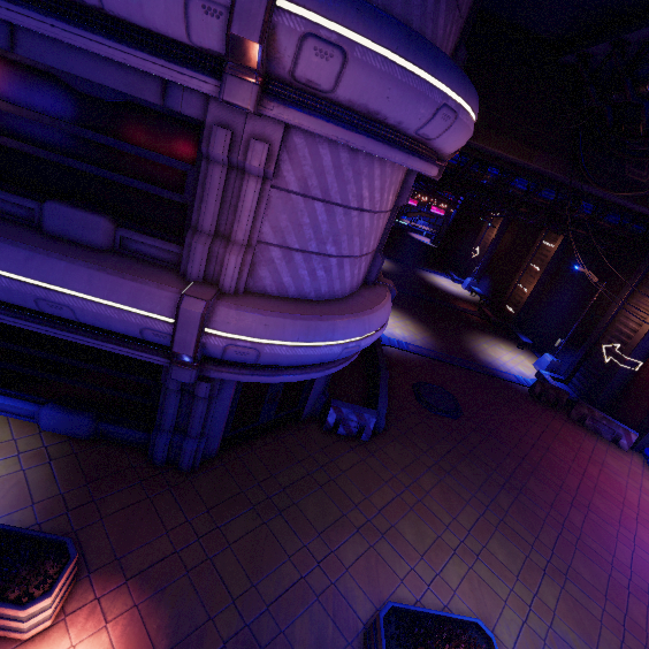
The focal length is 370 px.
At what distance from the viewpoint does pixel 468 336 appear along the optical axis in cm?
2246

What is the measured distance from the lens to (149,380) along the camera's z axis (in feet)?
27.1

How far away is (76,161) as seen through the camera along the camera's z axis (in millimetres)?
6222

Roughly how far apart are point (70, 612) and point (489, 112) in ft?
54.2

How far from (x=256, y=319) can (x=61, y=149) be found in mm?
4374

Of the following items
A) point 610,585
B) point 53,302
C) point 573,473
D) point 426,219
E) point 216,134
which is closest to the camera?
point 216,134

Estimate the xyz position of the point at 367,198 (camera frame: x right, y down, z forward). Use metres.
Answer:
(0.84, -2.47, 7.04)

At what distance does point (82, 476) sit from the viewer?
791cm

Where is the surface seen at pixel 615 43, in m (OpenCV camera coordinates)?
(7.61, -7.37, 9.18)

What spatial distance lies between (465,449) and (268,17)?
12862 mm

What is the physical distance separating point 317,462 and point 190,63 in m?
9.17

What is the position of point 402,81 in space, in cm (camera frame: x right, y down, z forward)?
(109, -342, 499)

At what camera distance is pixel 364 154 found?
6395 millimetres

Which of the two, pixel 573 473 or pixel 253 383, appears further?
pixel 573 473

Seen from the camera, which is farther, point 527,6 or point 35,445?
point 527,6

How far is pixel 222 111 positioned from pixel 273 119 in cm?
77

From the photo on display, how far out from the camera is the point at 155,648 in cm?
601

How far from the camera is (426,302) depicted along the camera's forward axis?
25790mm

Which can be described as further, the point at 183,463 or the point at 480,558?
the point at 480,558

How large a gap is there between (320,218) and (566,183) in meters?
14.4

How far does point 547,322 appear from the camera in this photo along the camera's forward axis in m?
23.7

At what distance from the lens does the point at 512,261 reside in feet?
95.9

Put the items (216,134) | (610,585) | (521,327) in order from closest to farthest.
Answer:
(216,134) < (610,585) < (521,327)
